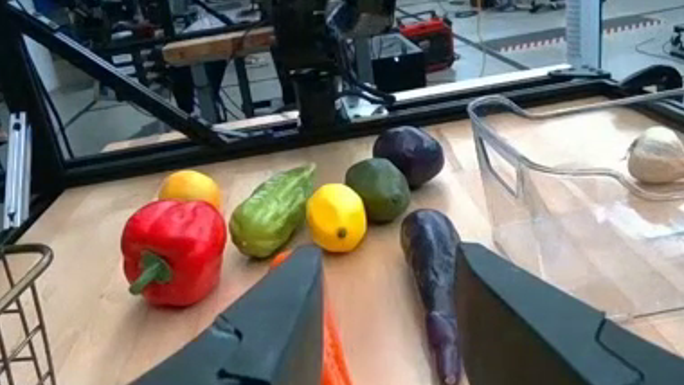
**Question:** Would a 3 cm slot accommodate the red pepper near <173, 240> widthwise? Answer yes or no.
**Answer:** no

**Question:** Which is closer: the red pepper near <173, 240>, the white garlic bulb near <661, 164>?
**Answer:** the red pepper

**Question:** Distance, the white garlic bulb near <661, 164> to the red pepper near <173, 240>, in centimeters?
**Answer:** 39.4 cm

